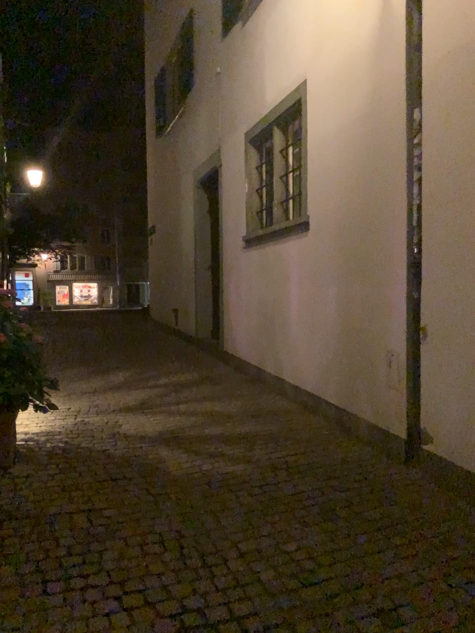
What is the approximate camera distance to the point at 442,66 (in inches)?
128

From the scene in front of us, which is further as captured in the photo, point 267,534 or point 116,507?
point 116,507

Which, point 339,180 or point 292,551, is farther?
point 339,180

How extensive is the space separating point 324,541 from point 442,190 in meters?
2.21

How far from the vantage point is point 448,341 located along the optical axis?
3.33 m

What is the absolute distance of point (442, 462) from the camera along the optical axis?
11.1ft

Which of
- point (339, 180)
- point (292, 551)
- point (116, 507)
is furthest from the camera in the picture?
point (339, 180)

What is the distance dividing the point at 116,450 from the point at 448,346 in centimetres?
255

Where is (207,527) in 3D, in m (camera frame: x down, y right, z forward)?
(1.21, -0.16, 2.94)

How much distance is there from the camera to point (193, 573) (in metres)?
2.50

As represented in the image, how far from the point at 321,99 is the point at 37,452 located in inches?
152

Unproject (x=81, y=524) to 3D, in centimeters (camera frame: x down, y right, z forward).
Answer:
(119, -86, 294)

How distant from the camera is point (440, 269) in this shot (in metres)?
3.40

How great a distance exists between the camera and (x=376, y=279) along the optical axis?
4.07 m

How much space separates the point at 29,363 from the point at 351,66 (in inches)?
136

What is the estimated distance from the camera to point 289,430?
4.55 metres

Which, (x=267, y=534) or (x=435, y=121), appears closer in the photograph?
(x=267, y=534)

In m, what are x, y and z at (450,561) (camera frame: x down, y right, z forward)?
(1.21, 1.03, 2.53)

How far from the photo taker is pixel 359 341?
4.34m

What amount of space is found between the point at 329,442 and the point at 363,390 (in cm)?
50

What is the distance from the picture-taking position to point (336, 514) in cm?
304

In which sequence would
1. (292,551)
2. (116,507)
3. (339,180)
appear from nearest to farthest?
(292,551), (116,507), (339,180)

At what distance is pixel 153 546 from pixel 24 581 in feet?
2.05
